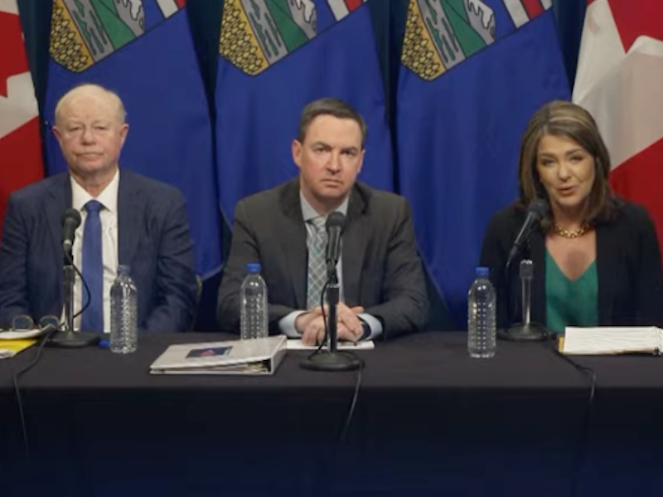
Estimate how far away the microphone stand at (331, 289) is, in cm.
490.2
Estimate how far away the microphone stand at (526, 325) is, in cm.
579.3
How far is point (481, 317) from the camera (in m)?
5.383
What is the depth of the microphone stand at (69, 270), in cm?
553.9
